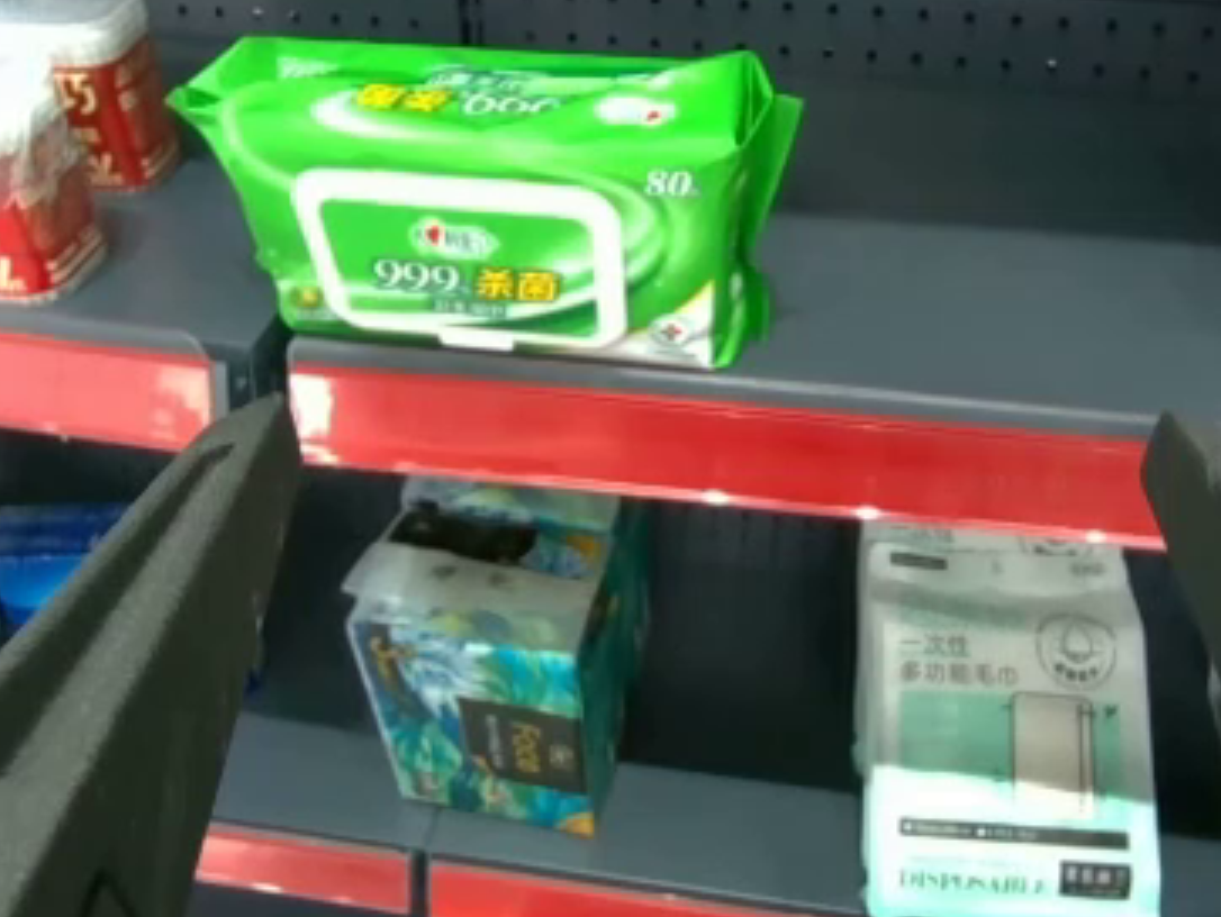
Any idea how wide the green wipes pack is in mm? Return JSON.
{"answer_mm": 104}
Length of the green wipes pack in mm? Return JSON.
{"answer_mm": 183}
